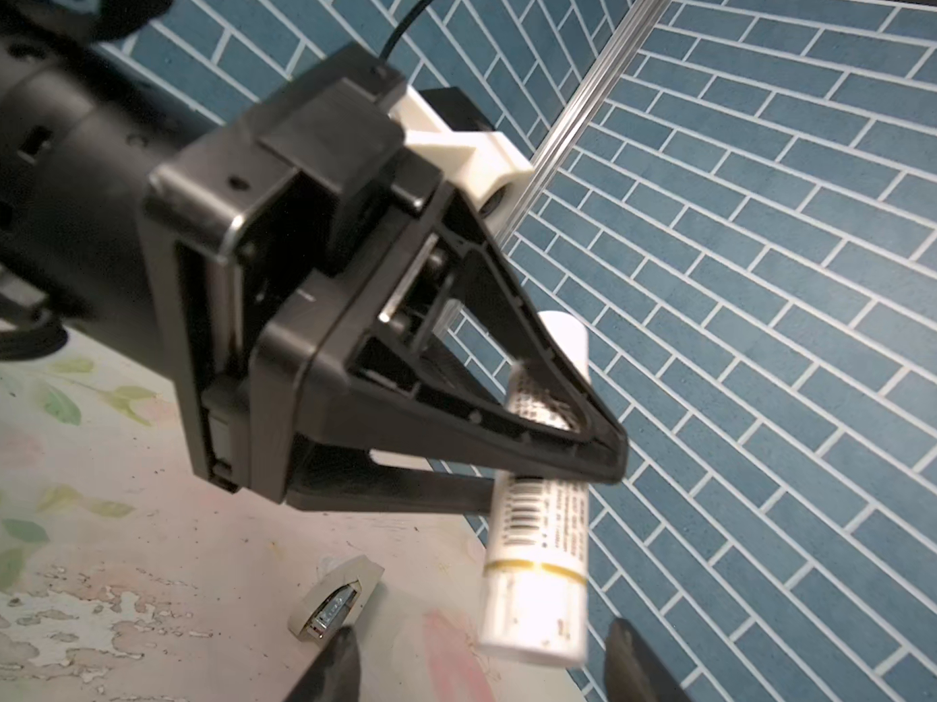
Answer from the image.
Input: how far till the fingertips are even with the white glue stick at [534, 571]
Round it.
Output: Approximately 1 centimetre.
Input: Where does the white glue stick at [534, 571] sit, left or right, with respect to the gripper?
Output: Right.
